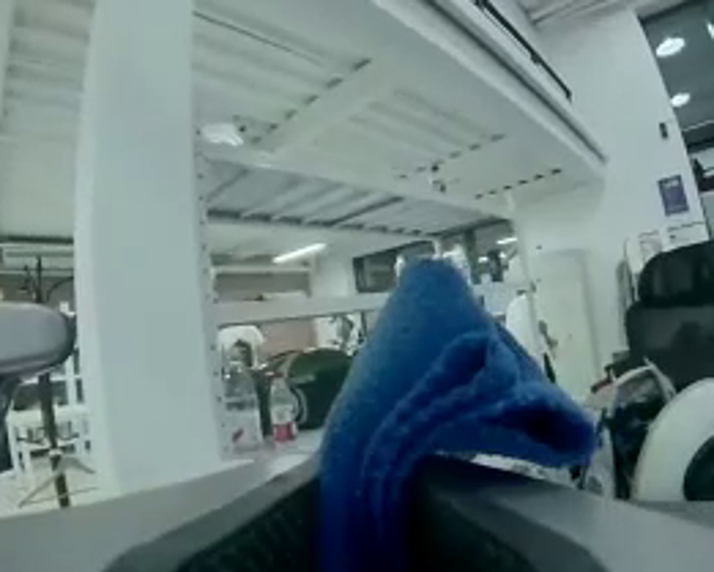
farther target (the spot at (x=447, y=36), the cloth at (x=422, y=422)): the spot at (x=447, y=36)
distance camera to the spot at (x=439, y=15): 1.9 metres
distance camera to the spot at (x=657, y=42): 4.1 metres
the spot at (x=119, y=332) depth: 0.7 metres
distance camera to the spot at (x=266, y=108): 2.7 metres
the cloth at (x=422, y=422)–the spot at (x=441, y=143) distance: 3.9 metres
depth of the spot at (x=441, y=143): 3.7 metres
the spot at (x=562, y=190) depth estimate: 5.0 metres
